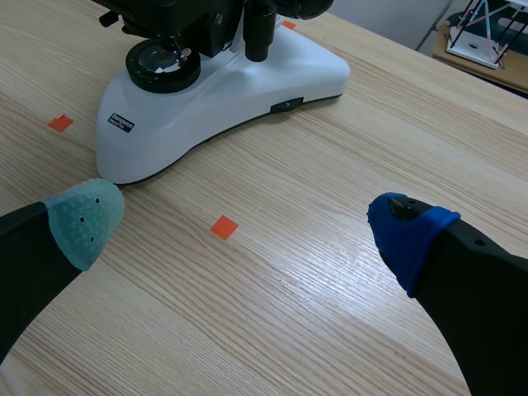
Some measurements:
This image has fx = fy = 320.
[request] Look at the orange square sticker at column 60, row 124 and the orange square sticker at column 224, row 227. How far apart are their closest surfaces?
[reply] around 0.195m
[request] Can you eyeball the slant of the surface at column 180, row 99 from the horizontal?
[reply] around 37 degrees
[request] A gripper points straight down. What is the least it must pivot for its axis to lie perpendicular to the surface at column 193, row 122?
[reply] around 85 degrees
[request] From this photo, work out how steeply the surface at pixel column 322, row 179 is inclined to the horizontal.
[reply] around 0 degrees
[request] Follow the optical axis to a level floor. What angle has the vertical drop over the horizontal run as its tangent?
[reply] around 60 degrees
